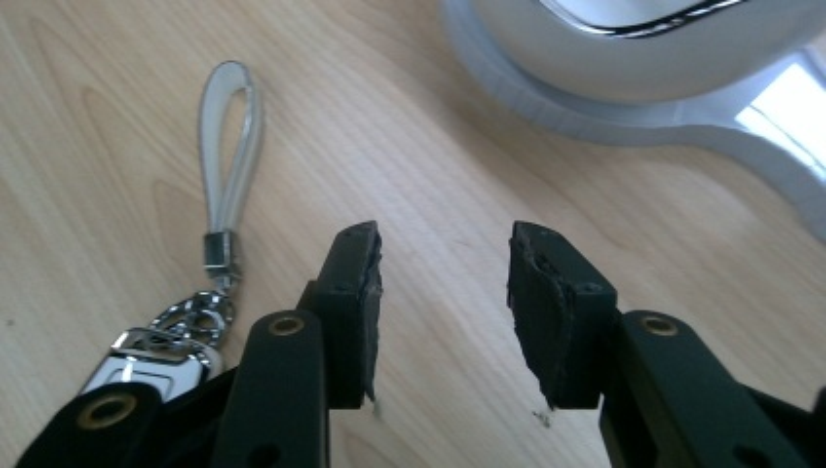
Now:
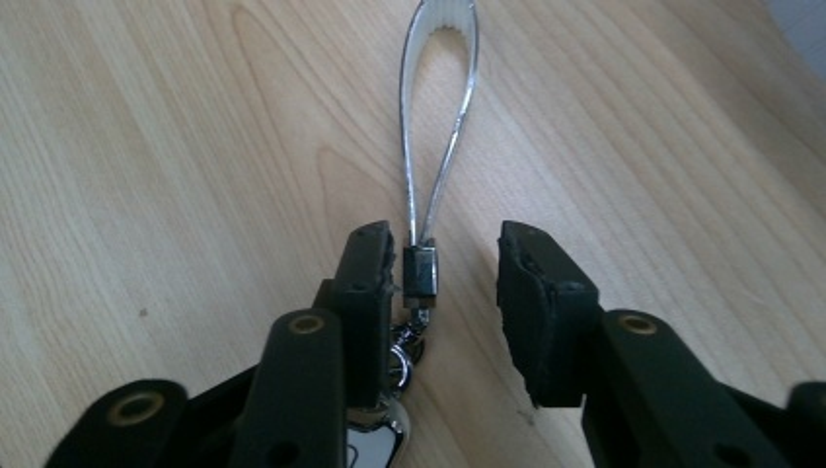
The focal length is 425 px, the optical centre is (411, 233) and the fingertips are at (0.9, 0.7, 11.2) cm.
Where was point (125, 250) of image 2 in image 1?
out of view
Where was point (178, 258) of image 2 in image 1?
[41, 276]
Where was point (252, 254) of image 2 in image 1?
[103, 265]
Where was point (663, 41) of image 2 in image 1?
[393, 83]
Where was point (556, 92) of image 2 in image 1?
[323, 124]
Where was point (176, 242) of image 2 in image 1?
[39, 265]
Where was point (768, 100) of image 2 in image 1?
[464, 113]
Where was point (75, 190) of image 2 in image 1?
out of view
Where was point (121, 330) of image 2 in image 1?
out of view
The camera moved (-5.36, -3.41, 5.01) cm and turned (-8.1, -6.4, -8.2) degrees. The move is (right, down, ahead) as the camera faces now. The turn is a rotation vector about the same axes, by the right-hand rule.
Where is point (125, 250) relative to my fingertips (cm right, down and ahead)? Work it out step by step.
Same point in image 1: out of view, so can't triangulate
Depth by eye ≈ 12.9 cm
Right of the camera = (x - centre x) × depth / focal length = (125 - 411) × 12.9 / 425 = -8.7 cm
Down from the camera = (y - centre y) × depth / focal length = (250 - 233) × 12.9 / 425 = 0.5 cm
Offset = (right, down, depth) - fingertips = (-8.7, 0.5, 12.9) - (0.9, 0.7, 11.2) = (-9.6, -0.2, 1.7) cm
If I closed now, would that point be between the fingertips? no
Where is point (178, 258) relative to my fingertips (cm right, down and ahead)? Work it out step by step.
Same point in image 1: (41, 276)
Lens distortion: small
Corrected for the turn = (41, 276) rotated by (8.1, 6.4, 8.2) degrees = (118, 169)
Disparity in y = 169 - 258 = -89 px
Pixels from centre = 169 - 233 = -64 px
Depth = (focal length × move down - pixels from centre × move ahead) / disparity = (425 × (-3.41) - (-64) × 5.01) / (-89) = (-1449.25 - (-320.64)) / (-89) = -1128.61 / (-89) = 12.7 cm
Right of the camera = (x - centre x) × depth / focal length = (178 - 411) × 12.7 / 425 = -7.0 cm
Down from the camera = (y - centre y) × depth / focal length = (258 - 233) × 12.7 / 425 = 0.7 cm
Offset = (right, down, depth) - fingertips = (-7.0, 0.7, 12.7) - (0.9, 0.7, 11.2) = (-7.9, 0.0, 1.5) cm
If I closed now, would that point be between the fingertips? no
